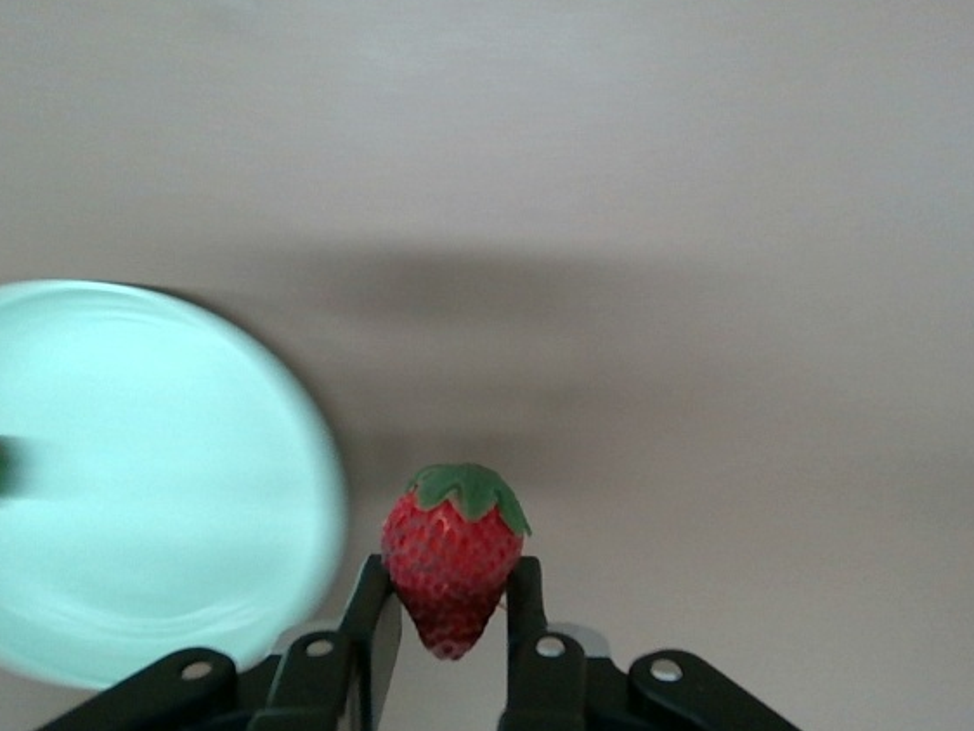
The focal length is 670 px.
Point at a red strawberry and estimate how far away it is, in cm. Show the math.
Pixel: (454, 532)
Endpoints: (410, 617), (491, 472)
Size in pixels = √((491 − 410)² + (617 − 472)²) = 166 px
Actual size ≈ 3.6 cm
Depth = focal length × actual size / size in pixels = 670 × 3.6 / 166 = 14.5 cm
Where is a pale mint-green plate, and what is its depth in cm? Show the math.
Pixel: (168, 517)
Endpoints: (12, 484), (342, 484)
Size in pixels = 342 − 12 = 330 px
Actual size ≈ 15.3 cm
Depth = focal length × actual size / size in pixels = 670 × 15.3 / 330 = 31.1 cm
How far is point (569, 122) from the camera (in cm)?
28.3
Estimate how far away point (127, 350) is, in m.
0.299
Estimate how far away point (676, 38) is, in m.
0.276
